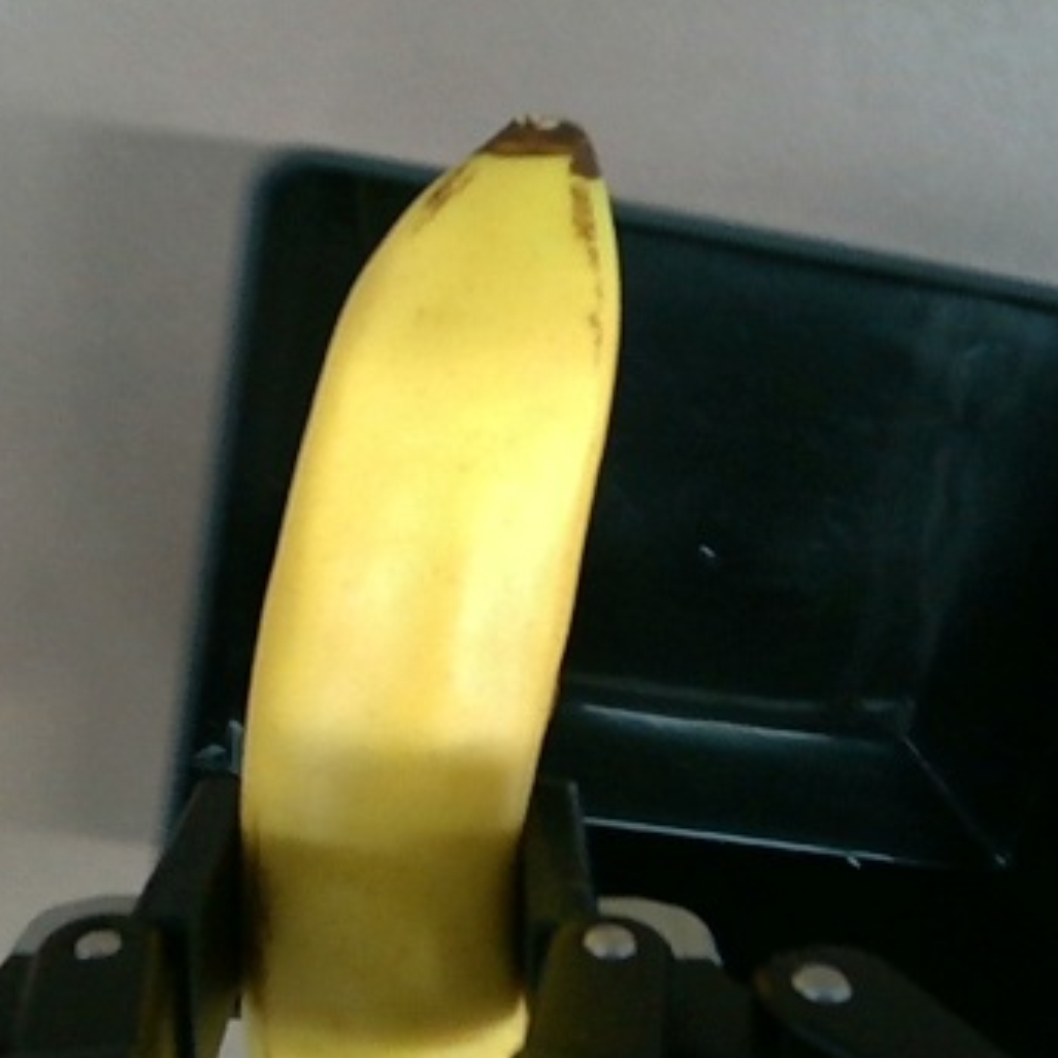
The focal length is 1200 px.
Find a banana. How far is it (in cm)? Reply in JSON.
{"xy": [425, 576], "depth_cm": 12.5}
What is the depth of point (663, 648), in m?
0.418
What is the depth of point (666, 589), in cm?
41.1
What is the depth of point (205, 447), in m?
0.389
